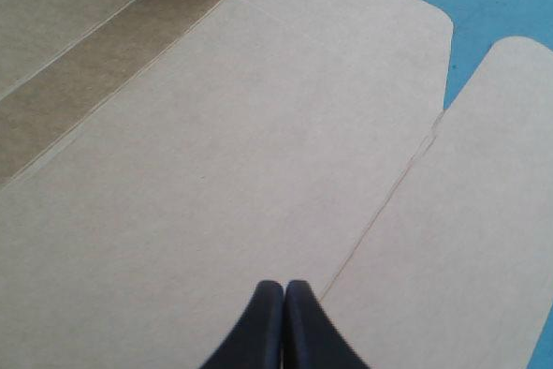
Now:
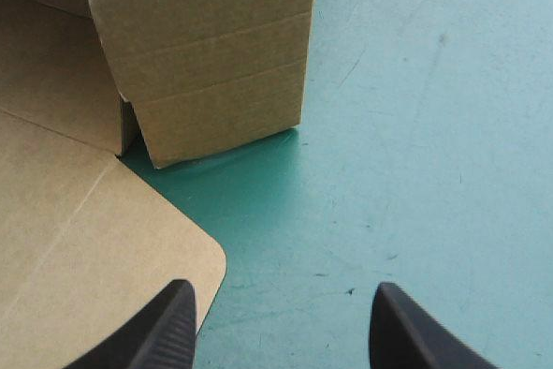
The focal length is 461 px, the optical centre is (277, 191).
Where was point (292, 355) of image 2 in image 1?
hidden
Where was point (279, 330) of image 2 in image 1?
hidden
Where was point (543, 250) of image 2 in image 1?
out of view
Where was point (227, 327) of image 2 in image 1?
hidden
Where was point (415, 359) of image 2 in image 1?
on the gripper
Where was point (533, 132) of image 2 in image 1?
out of view
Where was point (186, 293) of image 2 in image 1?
on the gripper
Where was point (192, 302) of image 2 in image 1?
on the gripper
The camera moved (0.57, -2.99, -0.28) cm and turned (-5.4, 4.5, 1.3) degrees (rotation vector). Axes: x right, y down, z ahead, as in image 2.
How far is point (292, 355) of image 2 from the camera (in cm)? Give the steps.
Match in image 1: hidden, so can't triangulate
Depth by eye ≈ 24.5 cm
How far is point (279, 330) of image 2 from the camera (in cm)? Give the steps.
Match in image 1: hidden, so can't triangulate
Depth by eye ≈ 25.0 cm
